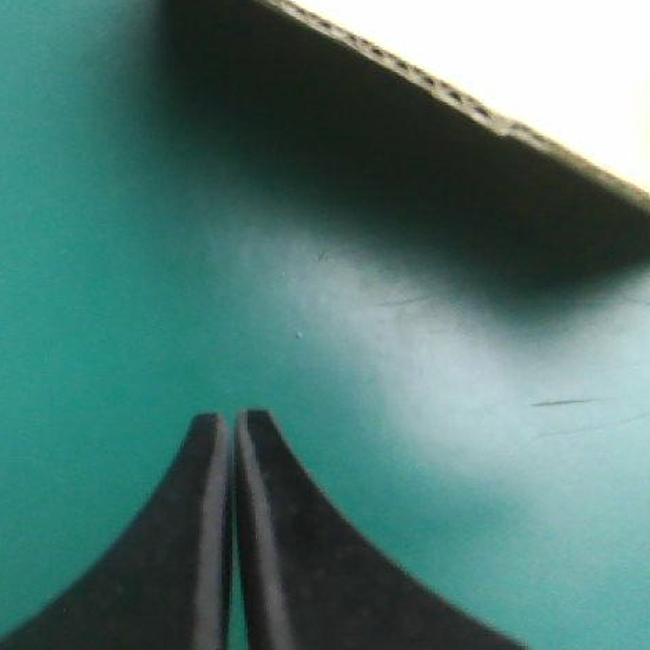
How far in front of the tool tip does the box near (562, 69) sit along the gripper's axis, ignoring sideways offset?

0.081 meters.

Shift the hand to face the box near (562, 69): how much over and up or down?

Right 0.085 meters; up 0.061 meters.

